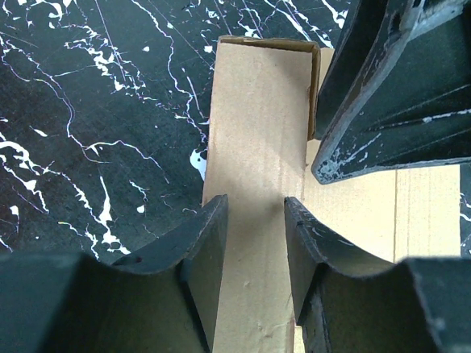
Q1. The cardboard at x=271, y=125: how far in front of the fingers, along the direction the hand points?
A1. 3.6 centimetres

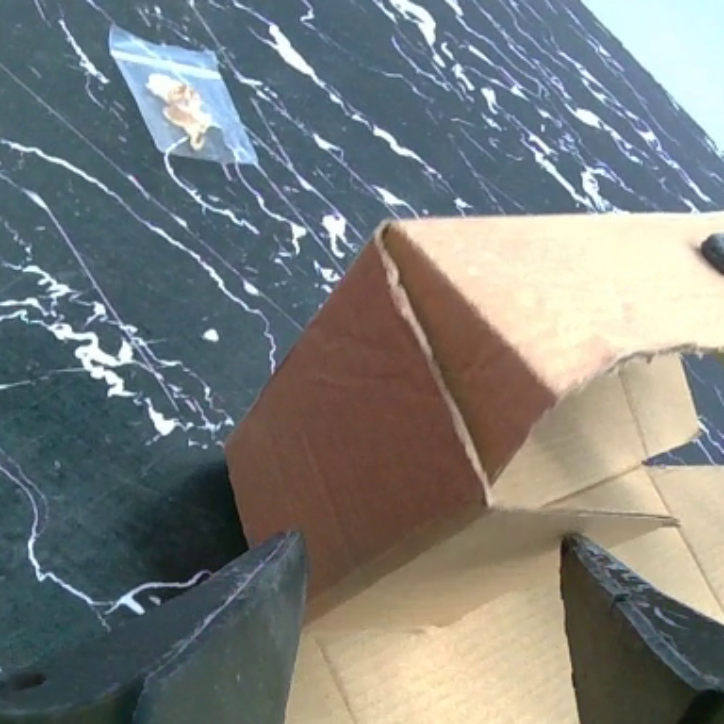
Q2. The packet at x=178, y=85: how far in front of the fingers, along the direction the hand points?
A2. 19.4 centimetres

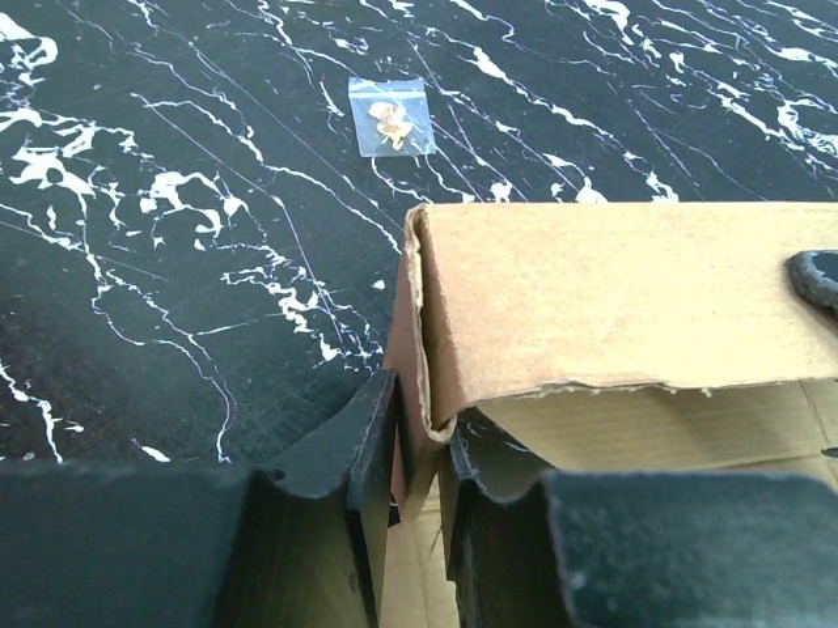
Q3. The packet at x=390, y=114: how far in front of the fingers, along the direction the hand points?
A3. 16.8 centimetres

